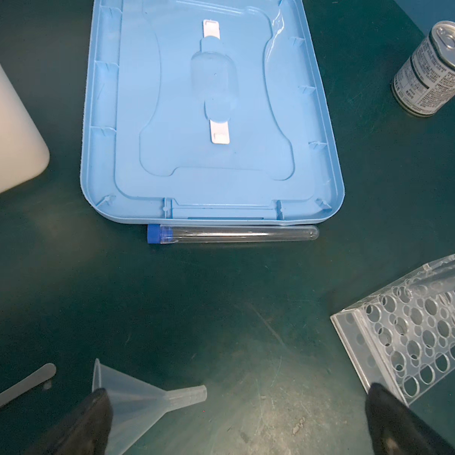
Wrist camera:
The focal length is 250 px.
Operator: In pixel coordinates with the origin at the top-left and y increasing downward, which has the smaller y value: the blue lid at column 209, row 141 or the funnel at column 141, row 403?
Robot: the blue lid
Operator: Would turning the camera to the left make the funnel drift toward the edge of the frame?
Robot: no
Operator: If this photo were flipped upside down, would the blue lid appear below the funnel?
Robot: yes
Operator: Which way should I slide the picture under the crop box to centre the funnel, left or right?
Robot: right
